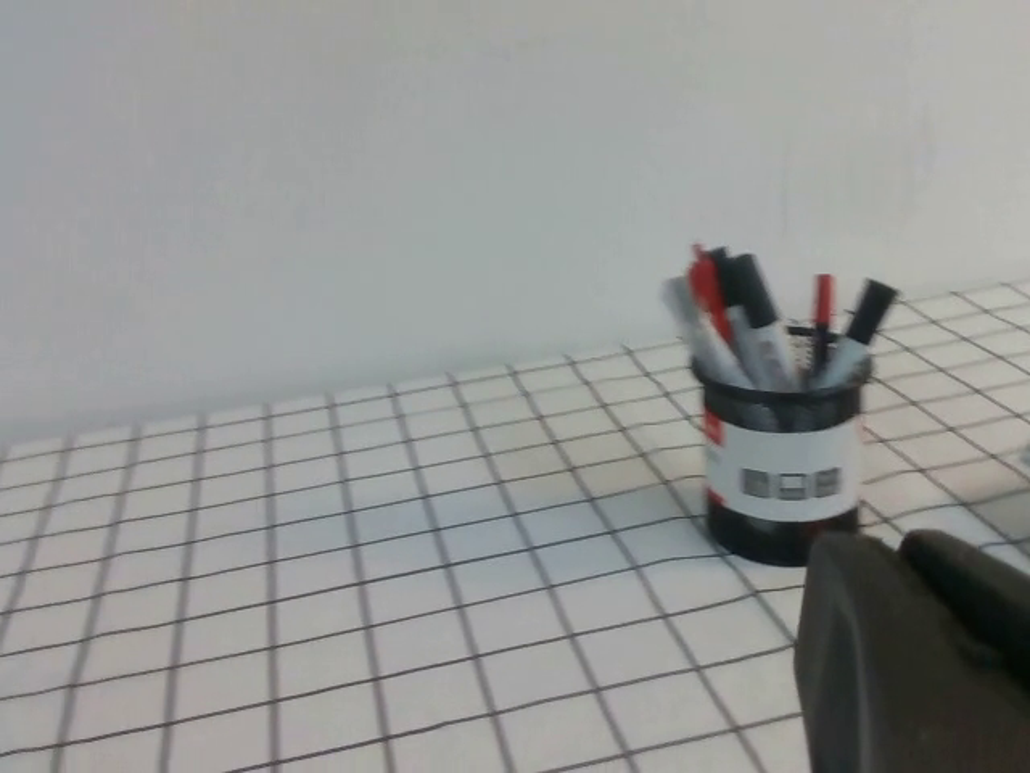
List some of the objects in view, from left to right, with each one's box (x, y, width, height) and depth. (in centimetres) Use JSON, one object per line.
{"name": "marker pen", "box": [661, 277, 116, 155], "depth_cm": 50.3}
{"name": "marker pen", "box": [689, 254, 43, 92], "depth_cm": 51.1}
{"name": "black pen holder cup", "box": [690, 327, 182, 240], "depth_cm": 48.7}
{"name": "marker pen", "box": [708, 248, 45, 130], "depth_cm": 51.2}
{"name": "marker pen", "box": [734, 254, 66, 137], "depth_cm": 51.8}
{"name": "marker pen", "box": [810, 274, 24, 104], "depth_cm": 51.9}
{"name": "marker pen", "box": [813, 280, 85, 110], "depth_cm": 48.1}

